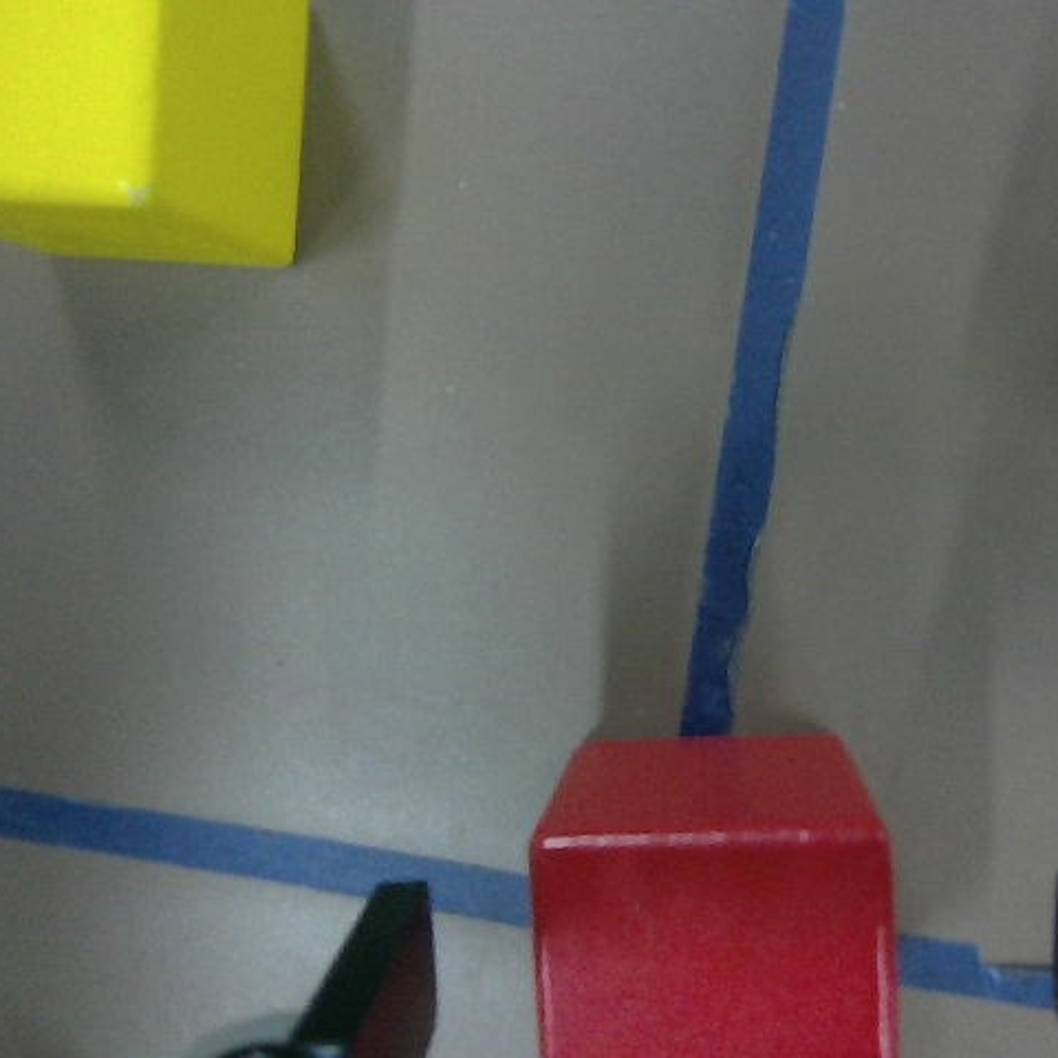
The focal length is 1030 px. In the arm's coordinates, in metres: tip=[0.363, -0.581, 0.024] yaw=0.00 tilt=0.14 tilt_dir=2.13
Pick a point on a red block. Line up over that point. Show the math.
Red block: pixel (713, 871)
Spot straight below the gripper: (736, 898)
Gap right in the picture ≈ -0.003 m
Gap up in the picture ≈ 0.012 m
Picture right, in the arm's axes = (cos(yaw), sin(yaw)) = (cos(0.00), sin(0.00)) = (1.000, 0.000)
Picture up, in the arm's axes = (-sin(yaw), cos(yaw)) = (0.000, 1.000)
Move = gap right × picture right + gap up × picture up = -0.003 × (1.000, 0.000) + 0.012 × (0.000, 1.000) = (-0.003, 0.012) m
Goal = tip + move = (0.363, -0.581) + (-0.003, 0.012) = (0.360, -0.569) m
Distance to move = √((-0.003)² + 0.012²) = 0.012 m
Lined up before the move (within 0.02 m)? 0.012 < 0.02, so yes
